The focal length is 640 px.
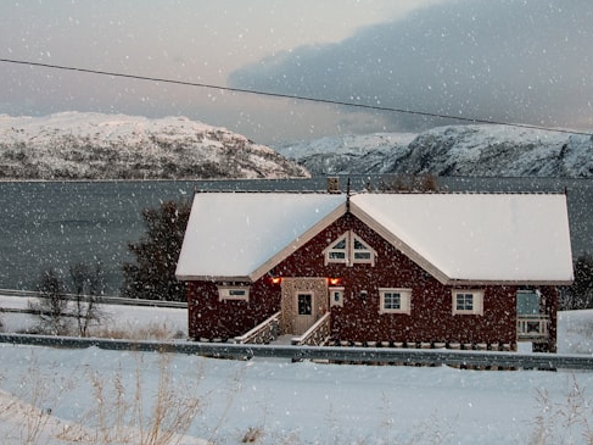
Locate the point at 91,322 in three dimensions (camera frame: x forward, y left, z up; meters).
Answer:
(38.35, 11.73, -5.80)

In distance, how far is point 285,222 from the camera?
85.0 ft

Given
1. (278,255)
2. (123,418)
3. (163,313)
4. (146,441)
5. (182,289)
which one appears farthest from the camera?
(182,289)

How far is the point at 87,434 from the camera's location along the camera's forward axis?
6.66 m

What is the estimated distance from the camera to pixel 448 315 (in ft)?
77.5

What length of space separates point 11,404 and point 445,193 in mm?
22300

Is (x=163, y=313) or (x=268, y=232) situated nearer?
(x=268, y=232)

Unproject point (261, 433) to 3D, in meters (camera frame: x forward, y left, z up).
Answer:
(9.10, 0.47, -2.97)

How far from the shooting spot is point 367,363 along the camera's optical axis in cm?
1691

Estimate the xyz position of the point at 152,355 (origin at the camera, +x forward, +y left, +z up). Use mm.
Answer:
(16860, 3638, -3416)

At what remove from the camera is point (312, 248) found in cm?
2427

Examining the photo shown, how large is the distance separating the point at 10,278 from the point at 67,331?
27110 millimetres

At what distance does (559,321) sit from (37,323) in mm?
31838

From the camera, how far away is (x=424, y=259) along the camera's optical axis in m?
22.8

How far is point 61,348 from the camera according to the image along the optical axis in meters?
18.0

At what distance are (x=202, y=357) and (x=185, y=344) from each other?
3.38 ft

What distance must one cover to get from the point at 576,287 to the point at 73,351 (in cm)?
4382

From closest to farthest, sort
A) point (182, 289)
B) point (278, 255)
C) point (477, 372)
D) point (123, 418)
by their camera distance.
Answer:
1. point (123, 418)
2. point (477, 372)
3. point (278, 255)
4. point (182, 289)

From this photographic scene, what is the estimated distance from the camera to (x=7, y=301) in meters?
44.5

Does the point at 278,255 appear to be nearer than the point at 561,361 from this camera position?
No

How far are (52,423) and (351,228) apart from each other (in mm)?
17725

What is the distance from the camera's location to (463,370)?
14.7m

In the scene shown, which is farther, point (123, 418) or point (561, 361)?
point (561, 361)
